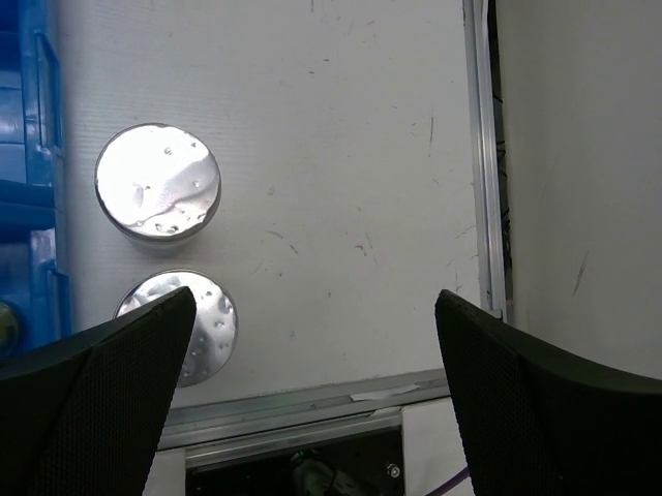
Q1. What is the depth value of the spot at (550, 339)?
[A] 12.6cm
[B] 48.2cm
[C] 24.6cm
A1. [B]

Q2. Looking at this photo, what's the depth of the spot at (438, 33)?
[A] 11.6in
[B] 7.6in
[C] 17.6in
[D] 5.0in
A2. [C]

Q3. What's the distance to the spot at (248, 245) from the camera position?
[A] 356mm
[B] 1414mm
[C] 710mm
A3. [A]

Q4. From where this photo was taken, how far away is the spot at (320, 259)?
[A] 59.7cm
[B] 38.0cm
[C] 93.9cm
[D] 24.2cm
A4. [B]

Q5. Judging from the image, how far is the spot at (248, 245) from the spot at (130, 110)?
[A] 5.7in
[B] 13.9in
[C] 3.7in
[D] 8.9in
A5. [A]

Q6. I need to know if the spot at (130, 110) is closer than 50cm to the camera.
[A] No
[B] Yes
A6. [B]

